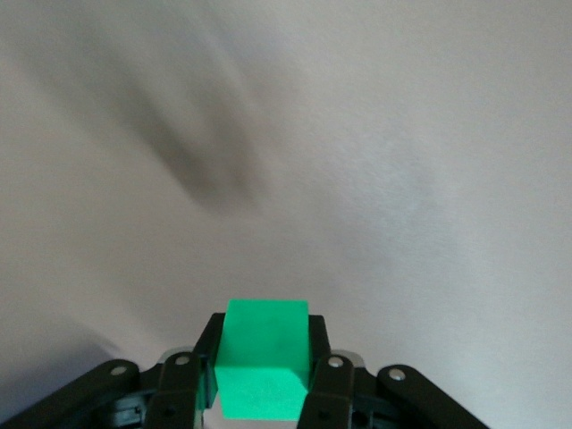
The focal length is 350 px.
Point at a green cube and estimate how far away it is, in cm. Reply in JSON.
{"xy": [263, 357], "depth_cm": 12.1}
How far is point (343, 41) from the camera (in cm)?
16.0
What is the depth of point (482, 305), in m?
0.236
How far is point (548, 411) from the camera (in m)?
0.291
